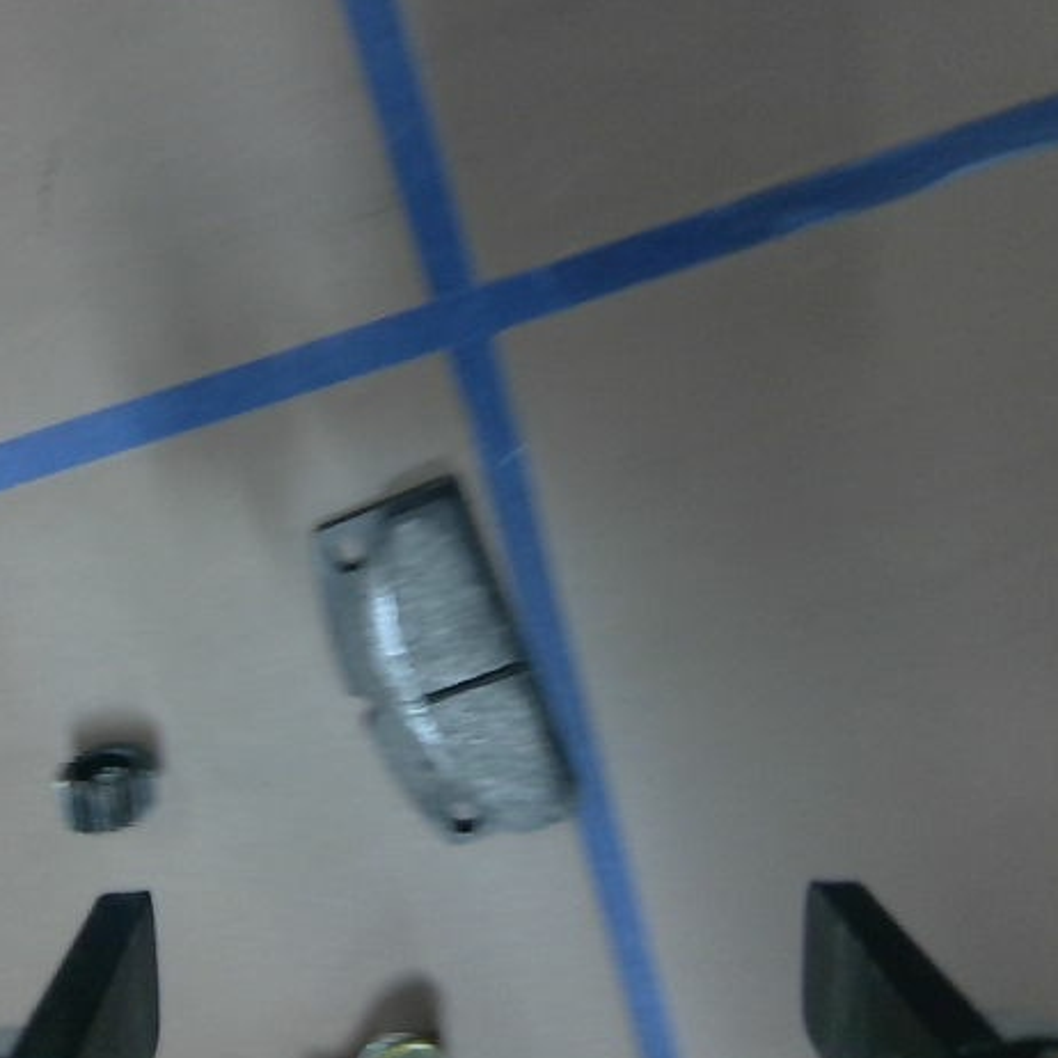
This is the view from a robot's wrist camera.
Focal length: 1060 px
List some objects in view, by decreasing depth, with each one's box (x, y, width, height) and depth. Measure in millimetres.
small black metal nut: [55, 744, 101, 90]; 244 mm
gray metal brake pad: [314, 479, 259, 361]; 234 mm

